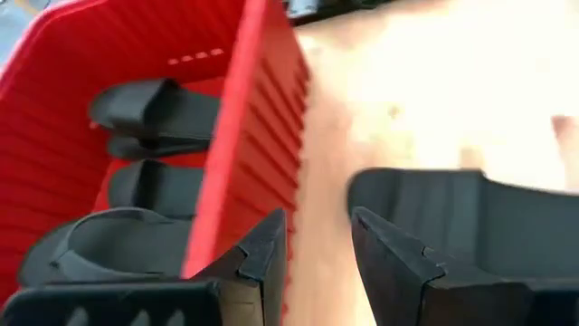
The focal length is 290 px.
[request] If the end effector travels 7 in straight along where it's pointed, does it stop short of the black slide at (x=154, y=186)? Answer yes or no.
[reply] yes
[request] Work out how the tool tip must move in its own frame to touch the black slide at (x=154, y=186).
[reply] left 9.0 in, down 5.2 in, forward 12.8 in
